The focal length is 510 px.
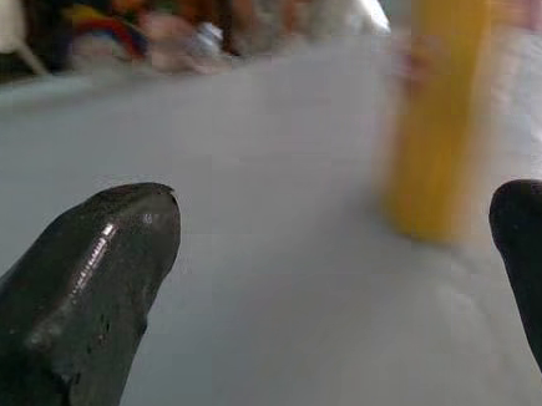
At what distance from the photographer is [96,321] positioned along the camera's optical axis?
6.8 cm

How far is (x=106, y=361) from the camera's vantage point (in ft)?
0.238

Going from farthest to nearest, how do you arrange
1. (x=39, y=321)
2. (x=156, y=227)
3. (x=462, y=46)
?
(x=462, y=46), (x=156, y=227), (x=39, y=321)

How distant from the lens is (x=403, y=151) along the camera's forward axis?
24.5 cm

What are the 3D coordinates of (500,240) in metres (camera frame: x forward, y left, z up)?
(0.099, -0.046, -0.008)

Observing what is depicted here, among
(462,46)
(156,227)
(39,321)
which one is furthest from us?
(462,46)

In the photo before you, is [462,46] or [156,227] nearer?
[156,227]

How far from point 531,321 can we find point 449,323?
123mm

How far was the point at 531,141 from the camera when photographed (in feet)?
1.208

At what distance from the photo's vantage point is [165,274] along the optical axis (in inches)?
3.86

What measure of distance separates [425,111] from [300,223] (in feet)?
0.277

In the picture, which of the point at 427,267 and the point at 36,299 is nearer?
the point at 36,299

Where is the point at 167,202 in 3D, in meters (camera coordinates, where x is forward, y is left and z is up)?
(0.096, 0.020, 0.000)

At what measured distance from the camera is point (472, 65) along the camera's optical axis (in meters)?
0.202

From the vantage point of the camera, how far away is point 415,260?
9.45 inches

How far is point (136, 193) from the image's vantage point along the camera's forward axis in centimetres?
8.8

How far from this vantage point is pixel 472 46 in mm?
200

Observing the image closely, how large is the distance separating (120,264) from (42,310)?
0.016 meters

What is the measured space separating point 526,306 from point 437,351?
10.8cm

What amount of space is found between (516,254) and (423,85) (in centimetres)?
14.6

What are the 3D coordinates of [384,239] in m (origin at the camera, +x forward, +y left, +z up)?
(0.254, -0.057, -0.018)

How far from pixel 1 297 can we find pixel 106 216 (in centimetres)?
1.9
